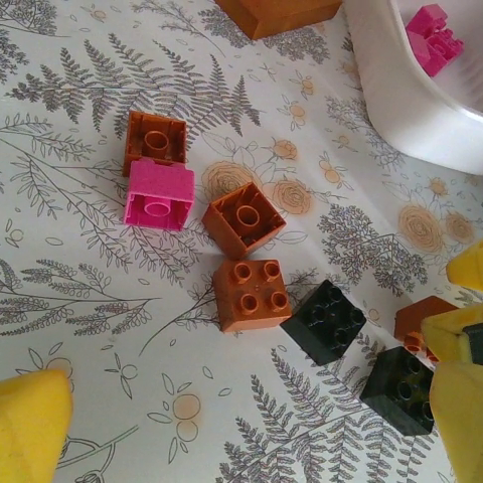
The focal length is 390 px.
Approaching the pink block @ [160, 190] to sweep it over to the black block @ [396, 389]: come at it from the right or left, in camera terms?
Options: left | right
left
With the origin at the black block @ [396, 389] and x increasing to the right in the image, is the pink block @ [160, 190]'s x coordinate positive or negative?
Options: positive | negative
negative
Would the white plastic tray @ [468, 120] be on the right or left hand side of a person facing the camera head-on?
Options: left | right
left
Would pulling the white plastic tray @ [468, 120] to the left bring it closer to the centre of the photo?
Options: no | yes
yes
